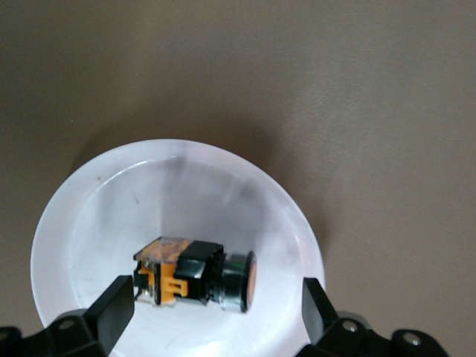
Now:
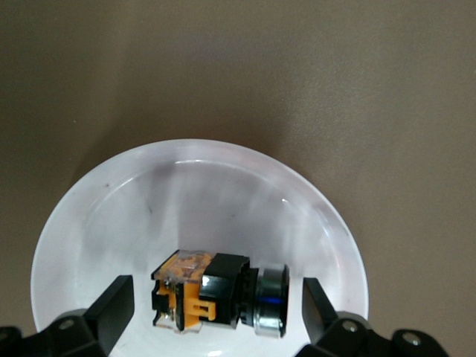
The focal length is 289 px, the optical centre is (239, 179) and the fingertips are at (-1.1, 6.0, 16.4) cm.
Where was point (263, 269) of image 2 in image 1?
[230, 254]
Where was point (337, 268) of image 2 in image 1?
[298, 256]
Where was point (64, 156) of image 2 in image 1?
[61, 151]
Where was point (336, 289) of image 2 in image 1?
[297, 275]
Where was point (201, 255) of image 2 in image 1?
[181, 242]
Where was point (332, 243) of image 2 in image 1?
[295, 235]
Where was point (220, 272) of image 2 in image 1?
[193, 256]
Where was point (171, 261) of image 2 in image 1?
[153, 245]
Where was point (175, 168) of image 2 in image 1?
[160, 164]
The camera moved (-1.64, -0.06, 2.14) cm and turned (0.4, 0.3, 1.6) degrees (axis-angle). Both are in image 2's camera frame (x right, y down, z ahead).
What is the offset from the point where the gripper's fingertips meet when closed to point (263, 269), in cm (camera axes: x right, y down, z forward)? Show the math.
Match in image 1: (230, 254)
Lens distortion: small
With the camera's turn undone = (230, 254) rotated by (-0.4, -0.3, -1.6) degrees = (231, 256)
Parallax in x = 231 − 263 = -32 px
Pixels from centre = 231 − 239 = -8 px
Depth = (focal length × move right − pixels from centre × move ahead) ÷ parallax = (289 × (-1.64) − (-8) × 2.14) ÷ (-32) = (-473.96 − (-17.12)) ÷ (-32) = -456.84 ÷ (-32) = 14.3 cm
Right of the camera = (x − centre x) × depth ÷ focal length = (263 − 239) × 14.3 ÷ 289 = 1.2 cm
Down from the camera = (y − centre y) × depth ÷ focal length = (269 − 179) × 14.3 ÷ 289 = 4.5 cm
From the fingertips = (right, down, depth) − fingertips = (1.2, 4.5, 14.3) − (-1.1, 6.0, 16.4) = (2.3, -1.5, -2.1) cm
Between the fingers? maybe
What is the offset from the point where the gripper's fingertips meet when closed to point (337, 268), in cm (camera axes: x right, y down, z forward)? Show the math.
Match in image 1: (298, 256)
Lens distortion: small
With the camera's turn undone = (298, 256) rotated by (-0.4, -0.3, -1.6) degrees = (299, 256)
Parallax in x = 299 − 337 = -38 px
Pixels from centre = 299 − 239 = 60 px
Depth = (focal length × move right − pixels from centre × move ahead) ÷ parallax = (289 × (-1.64) − 60 × 2.14) ÷ (-38) = (-473.96 − 128.4) ÷ (-38) = -602.36 ÷ (-38) = 15.9 cm
Right of the camera = (x − centre x) × depth ÷ focal length = (337 − 239) × 15.9 ÷ 289 = 5.4 cm
Down from the camera = (y − centre y) × depth ÷ focal length = (268 − 179) × 15.9 ÷ 289 = 4.9 cm
From the fingertips = (right, down, depth) − fingertips = (5.4, 4.9, 15.9) − (-1.1, 6.0, 16.4) = (6.5, -1.1, -0.5) cm
Between the fingers? no
